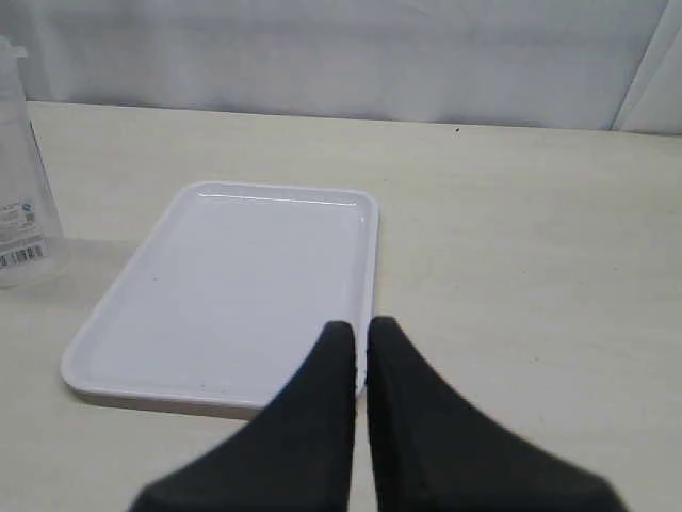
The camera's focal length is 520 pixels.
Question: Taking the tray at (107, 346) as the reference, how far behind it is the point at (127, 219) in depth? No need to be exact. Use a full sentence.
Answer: Subtracting the depth of the tray at (107, 346) from that of the point at (127, 219) gives 14 cm.

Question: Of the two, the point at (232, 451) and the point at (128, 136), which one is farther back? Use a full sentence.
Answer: Checking the point at (232, 451) against the point at (128, 136), the farther from the camera turns out to be the point at (128, 136).

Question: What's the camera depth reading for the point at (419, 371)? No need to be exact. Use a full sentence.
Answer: The camera sees the point at (419, 371) at a depth of 9 cm.

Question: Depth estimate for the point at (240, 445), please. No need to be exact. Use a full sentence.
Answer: From the look of it, the point at (240, 445) is 7 cm from the camera.

